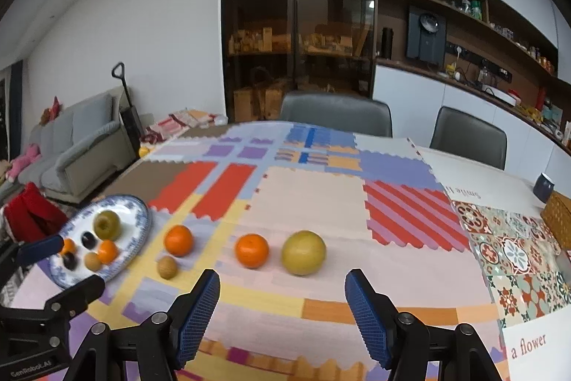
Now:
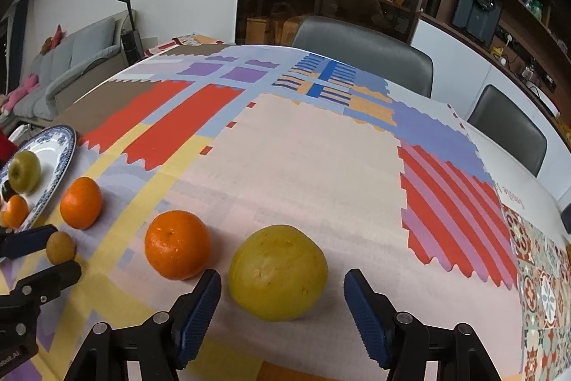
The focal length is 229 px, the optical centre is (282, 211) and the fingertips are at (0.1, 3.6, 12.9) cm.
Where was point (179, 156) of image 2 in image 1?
[231, 212]
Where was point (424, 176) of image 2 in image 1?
[383, 199]
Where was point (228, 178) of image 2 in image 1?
[266, 221]
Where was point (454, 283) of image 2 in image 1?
[409, 252]
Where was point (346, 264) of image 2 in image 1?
[338, 252]
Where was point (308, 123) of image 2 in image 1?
[303, 182]
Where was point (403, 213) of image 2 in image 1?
[367, 222]
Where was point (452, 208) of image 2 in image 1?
[405, 213]
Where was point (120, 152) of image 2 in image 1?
[188, 212]
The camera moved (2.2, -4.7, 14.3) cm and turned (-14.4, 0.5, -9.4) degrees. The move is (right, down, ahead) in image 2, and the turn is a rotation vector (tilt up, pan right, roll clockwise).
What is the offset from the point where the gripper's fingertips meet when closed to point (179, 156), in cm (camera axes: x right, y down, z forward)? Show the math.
Match in image 1: (231, 212)
Lens distortion: too large to triangulate
Estimated depth ≈ 19.0 cm
Right of the camera ≈ -9.5 cm
Down from the camera ≈ -5.0 cm
Offset = (right, down, depth) - fingertips = (-9.5, -5.0, 19.0) - (0.1, 3.6, 12.9) = (-9.6, -8.6, 6.1) cm
Between the fingers? no
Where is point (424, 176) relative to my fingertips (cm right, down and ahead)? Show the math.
Match in image 1: (383, 199)
Lens distortion: too large to triangulate
Estimated depth ≈ 22.1 cm
Right of the camera ≈ 16.1 cm
Down from the camera ≈ -3.9 cm
Offset = (right, down, depth) - fingertips = (16.1, -3.9, 22.1) - (0.1, 3.6, 12.9) = (16.0, -7.5, 9.2) cm
Between the fingers? no
